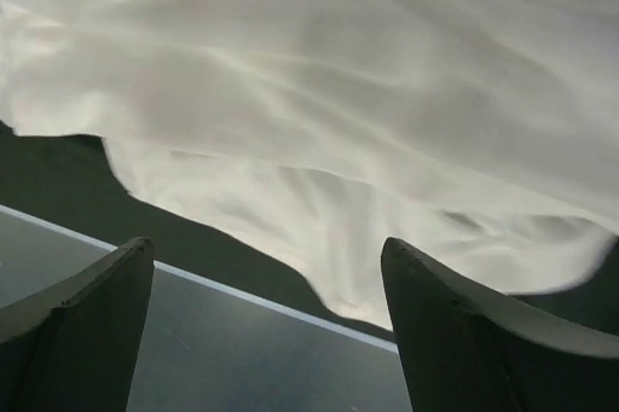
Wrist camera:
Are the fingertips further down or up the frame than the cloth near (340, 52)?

down

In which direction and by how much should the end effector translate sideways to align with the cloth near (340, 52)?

right by 29mm

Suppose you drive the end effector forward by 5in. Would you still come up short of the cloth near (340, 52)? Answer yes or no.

no

